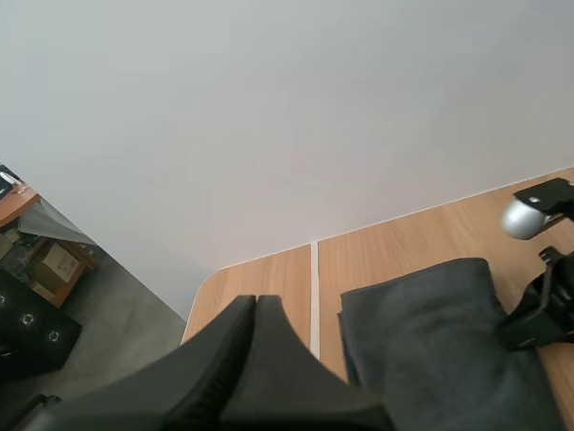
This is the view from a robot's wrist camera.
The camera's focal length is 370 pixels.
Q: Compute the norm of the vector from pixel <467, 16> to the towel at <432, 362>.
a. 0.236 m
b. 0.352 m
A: b
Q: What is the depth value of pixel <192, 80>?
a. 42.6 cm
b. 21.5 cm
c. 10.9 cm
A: a
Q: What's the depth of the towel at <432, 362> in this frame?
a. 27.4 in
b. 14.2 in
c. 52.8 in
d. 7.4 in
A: b
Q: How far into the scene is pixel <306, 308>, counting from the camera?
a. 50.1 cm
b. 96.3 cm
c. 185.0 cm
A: a
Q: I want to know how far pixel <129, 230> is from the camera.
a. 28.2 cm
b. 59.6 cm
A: b
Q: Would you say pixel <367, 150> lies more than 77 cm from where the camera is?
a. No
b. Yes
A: a
